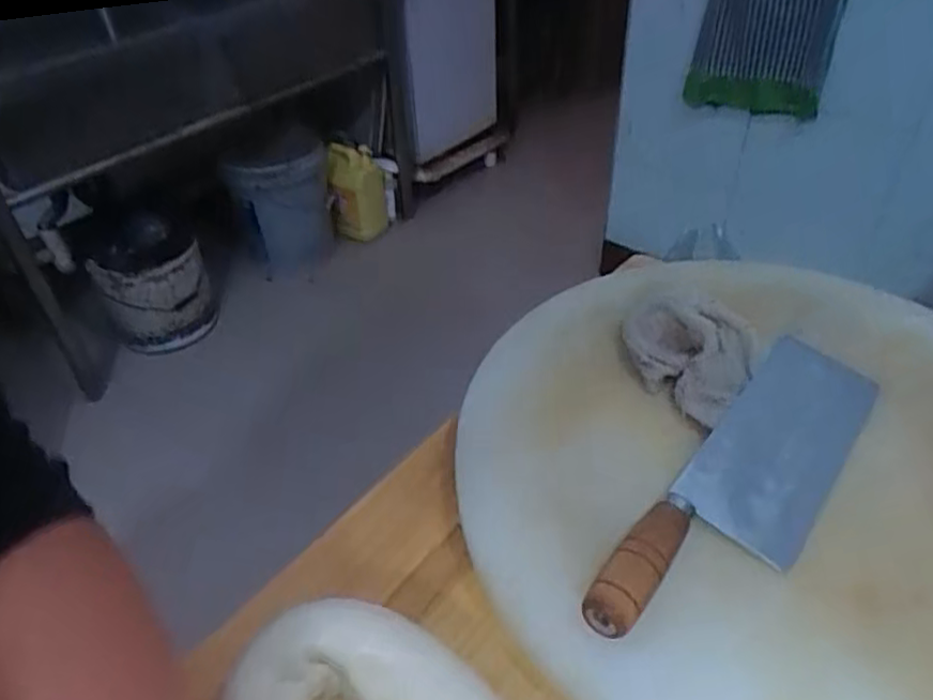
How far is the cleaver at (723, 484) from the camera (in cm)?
47.8
